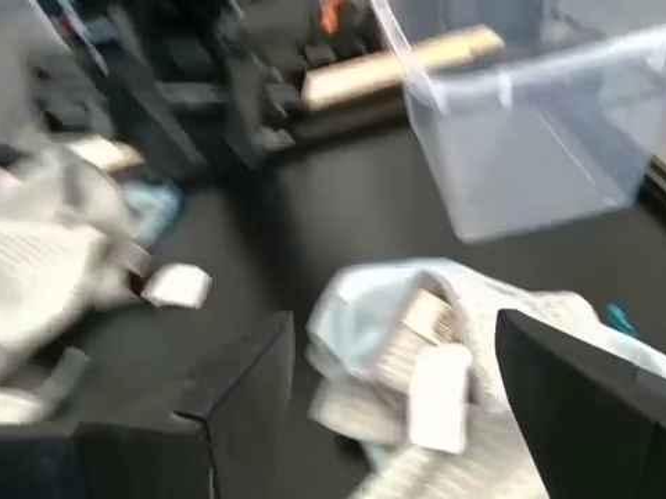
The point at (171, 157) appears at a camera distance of 27 cm.
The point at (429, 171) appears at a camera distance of 45 cm.
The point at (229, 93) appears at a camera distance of 31 cm.
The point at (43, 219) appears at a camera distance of 47 cm.
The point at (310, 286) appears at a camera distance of 38 cm.
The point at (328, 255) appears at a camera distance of 40 cm.
